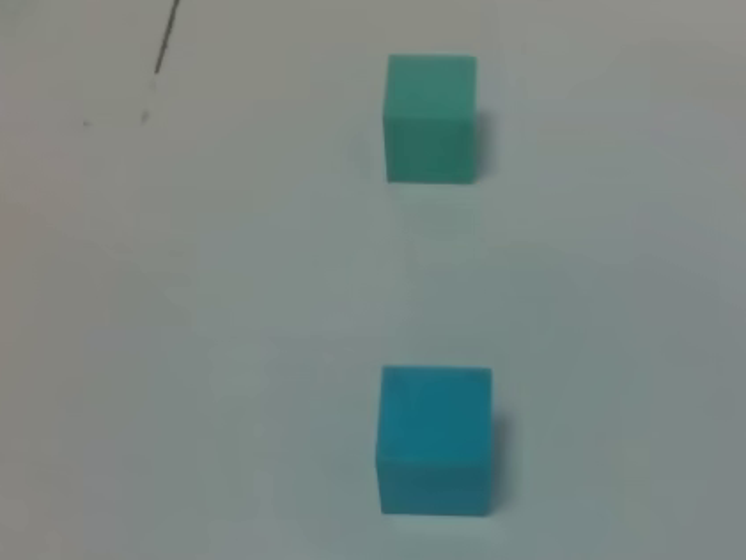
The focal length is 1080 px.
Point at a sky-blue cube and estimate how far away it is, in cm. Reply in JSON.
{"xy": [436, 440], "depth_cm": 37.5}
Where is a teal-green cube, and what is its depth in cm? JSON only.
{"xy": [433, 116], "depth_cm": 47.5}
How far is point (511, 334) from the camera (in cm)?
45.5
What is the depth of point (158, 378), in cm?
44.1
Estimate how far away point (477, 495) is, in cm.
39.0
